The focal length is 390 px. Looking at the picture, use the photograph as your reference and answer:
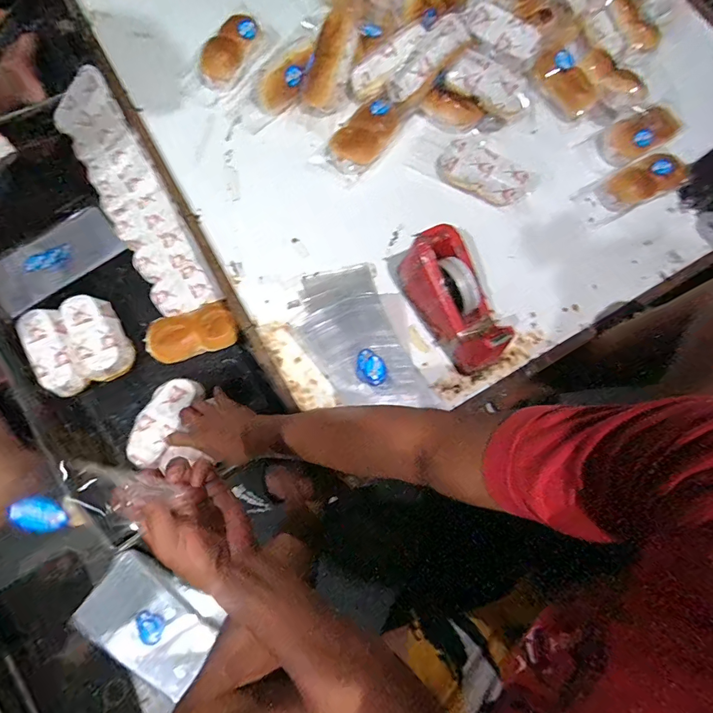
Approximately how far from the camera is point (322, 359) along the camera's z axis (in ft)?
1.948

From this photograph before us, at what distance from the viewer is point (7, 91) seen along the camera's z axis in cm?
99.4

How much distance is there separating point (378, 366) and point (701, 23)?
104.9cm

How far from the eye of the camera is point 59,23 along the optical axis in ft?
3.295

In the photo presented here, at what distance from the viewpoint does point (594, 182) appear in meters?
0.716

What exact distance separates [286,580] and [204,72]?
31.85 inches

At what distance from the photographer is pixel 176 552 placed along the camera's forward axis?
1.082 feet

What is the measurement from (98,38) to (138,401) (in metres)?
0.664

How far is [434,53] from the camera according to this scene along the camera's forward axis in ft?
2.062

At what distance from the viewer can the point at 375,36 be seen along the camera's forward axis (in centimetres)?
72.4

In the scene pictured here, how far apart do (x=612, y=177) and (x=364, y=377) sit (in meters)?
0.588

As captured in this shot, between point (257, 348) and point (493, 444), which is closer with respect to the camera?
point (493, 444)

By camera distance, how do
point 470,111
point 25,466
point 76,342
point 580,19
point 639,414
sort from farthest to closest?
point 580,19 → point 470,111 → point 76,342 → point 25,466 → point 639,414

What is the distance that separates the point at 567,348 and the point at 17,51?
1.473 meters

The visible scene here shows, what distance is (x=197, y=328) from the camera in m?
0.662

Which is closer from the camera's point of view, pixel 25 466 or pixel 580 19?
pixel 25 466

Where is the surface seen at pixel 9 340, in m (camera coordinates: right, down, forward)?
(-0.592, -0.028, 0.673)

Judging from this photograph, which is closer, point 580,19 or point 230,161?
point 230,161

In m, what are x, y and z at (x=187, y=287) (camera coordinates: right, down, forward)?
(-0.291, -0.119, 0.680)

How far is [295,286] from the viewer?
24.52 inches

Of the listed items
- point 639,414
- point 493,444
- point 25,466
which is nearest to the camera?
point 639,414

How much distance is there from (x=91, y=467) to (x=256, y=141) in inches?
24.07

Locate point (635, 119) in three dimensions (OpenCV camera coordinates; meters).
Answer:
(0.528, -0.448, 0.745)
